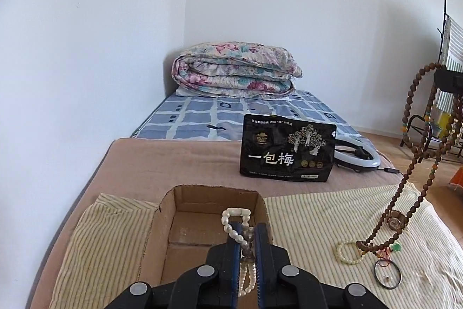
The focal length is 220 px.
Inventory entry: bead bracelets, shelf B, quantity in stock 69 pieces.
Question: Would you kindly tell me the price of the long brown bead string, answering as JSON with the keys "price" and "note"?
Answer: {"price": null, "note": "The price can't be told from the photo."}

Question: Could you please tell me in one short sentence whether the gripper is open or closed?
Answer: The gripper looks nearly closed, with a string of pale beads at its fingertips.

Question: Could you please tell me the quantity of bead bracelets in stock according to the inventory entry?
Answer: 69 pieces

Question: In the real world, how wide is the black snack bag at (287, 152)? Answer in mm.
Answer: 152

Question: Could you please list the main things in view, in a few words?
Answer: Bead strings, cardboard box, black packet, folded floral quilt, bed, striped cloth.

